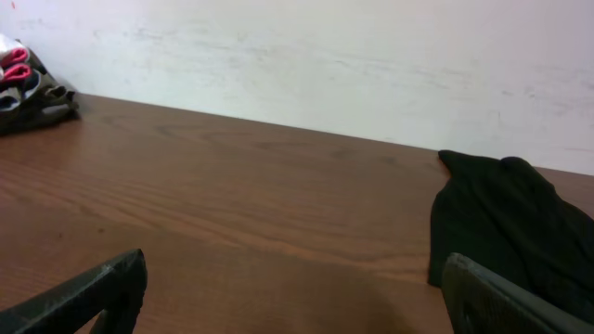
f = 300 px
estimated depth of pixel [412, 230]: 38 centimetres
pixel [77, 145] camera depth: 48 centimetres
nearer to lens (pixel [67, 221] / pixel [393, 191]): pixel [67, 221]
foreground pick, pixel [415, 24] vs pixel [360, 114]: pixel [415, 24]
